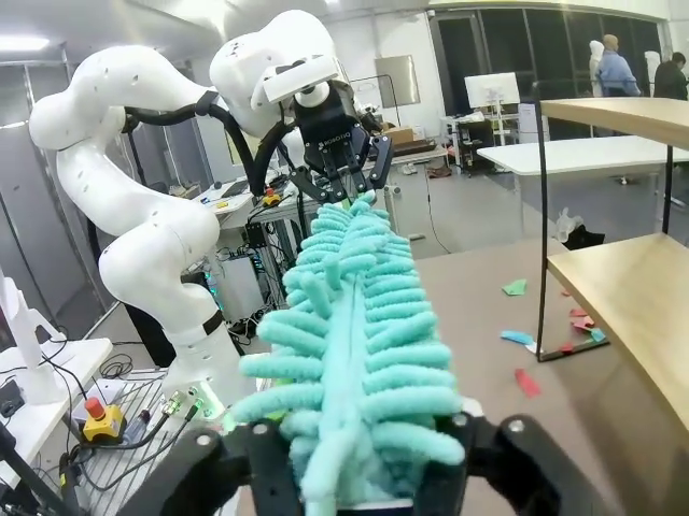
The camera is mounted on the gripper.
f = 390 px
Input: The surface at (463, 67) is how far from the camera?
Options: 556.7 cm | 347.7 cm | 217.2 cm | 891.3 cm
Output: 556.7 cm
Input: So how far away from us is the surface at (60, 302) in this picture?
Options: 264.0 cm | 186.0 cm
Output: 264.0 cm
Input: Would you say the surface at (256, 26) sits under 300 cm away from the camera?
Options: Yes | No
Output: No
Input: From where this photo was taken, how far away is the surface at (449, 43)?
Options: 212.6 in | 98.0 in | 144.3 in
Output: 212.6 in
